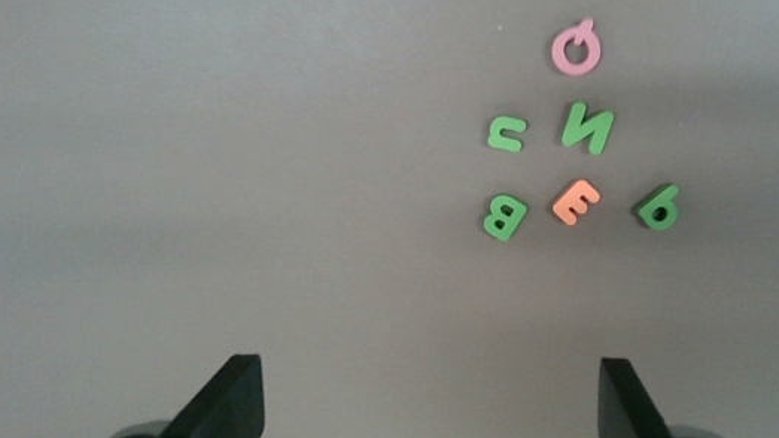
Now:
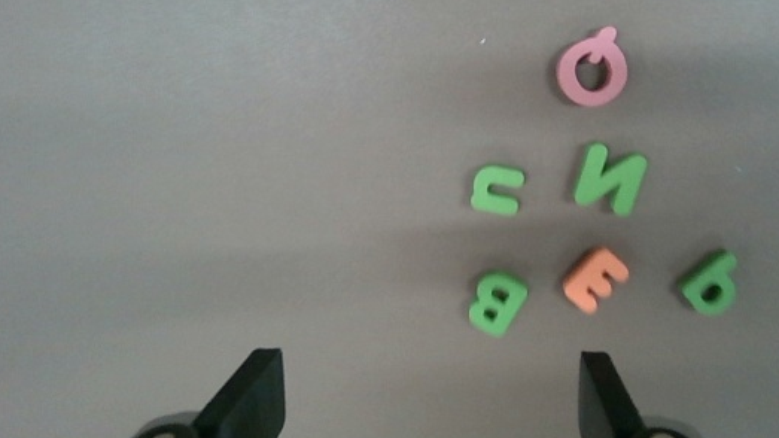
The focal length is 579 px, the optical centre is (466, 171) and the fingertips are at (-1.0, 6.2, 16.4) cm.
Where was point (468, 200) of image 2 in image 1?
[485, 141]
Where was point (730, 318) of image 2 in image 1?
[674, 233]
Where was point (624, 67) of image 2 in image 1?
[598, 48]
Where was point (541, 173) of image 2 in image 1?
[538, 122]
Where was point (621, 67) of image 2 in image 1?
[596, 48]
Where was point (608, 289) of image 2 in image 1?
[584, 209]
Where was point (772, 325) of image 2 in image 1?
[705, 241]
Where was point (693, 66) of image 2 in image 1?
[649, 48]
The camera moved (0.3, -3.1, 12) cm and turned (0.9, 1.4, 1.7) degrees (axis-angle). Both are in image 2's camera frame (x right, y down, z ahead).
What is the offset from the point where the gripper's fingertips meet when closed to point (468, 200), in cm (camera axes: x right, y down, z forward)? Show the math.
In image 1: (485, 141)
Lens distortion: small
Corrected for the turn = (485, 141) rotated by (-0.9, -1.4, -1.7) degrees = (470, 150)
Disparity in y = 150 - 200 = -50 px
Pixels from centre = 150 - 171 = -21 px
Depth = (focal length * move down - pixels from centre * move ahead) / disparity = (579 * (-3.1) - (-21) * 12) / (-50) = (-1794.9 - (-252)) / (-50) = -1542.9 / (-50) = 30.9 cm
Right of the camera = (x - centre x) * depth / focal length = (468 - 466) * 30.9 / 579 = 0.1 cm
Down from the camera = (y - centre y) * depth / focal length = (200 - 171) * 30.9 / 579 = 1.5 cm
From the fingertips = (right, down, depth) - fingertips = (0.1, 1.5, 30.9) - (-1.0, 6.2, 16.4) = (1.1, -4.7, 14.5) cm
Is that point where the fingertips would close? no
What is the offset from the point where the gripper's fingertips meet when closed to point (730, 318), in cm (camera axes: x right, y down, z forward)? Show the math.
In image 1: (674, 233)
Lens distortion: small
Corrected for the turn = (674, 233) rotated by (-0.9, -1.4, -1.7) degrees = (660, 236)
Disparity in y = 236 - 318 = -82 px
Pixels from centre = 236 - 171 = 65 px
Depth = (focal length * move down - pixels from centre * move ahead) / disparity = (579 * (-3.1) - 65 * 12) / (-82) = (-1794.9 - 780) / (-82) = -2574.9 / (-82) = 31.4 cm
Right of the camera = (x - centre x) * depth / focal length = (730 - 466) * 31.4 / 579 = 14.3 cm
Down from the camera = (y - centre y) * depth / focal length = (318 - 171) * 31.4 / 579 = 8.0 cm
From the fingertips = (right, down, depth) - fingertips = (14.3, 8.0, 31.4) - (-1.0, 6.2, 16.4) = (15.3, 1.8, 15.0) cm
Is that point where the fingertips would close? no
